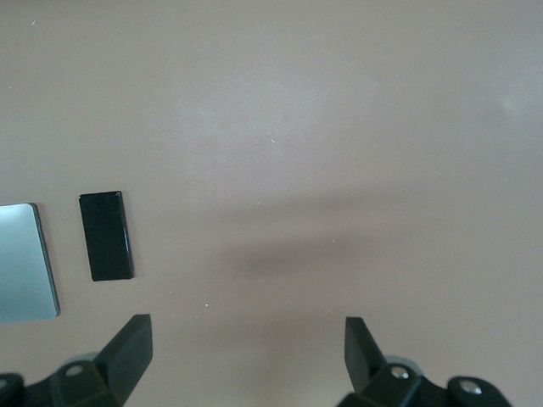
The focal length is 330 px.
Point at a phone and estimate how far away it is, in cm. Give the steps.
Pixel: (103, 208)
Endpoints: (99, 192), (113, 278)
Size in the image = √((113 - 99)² + (278 - 192)²) = 87 px
True size ≈ 15.5 cm
Depth = focal length · true size / size in the image = 330 · 15.5 / 87 = 58.8 cm
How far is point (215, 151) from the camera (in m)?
0.558
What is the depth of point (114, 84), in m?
0.540
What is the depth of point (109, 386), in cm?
11.5
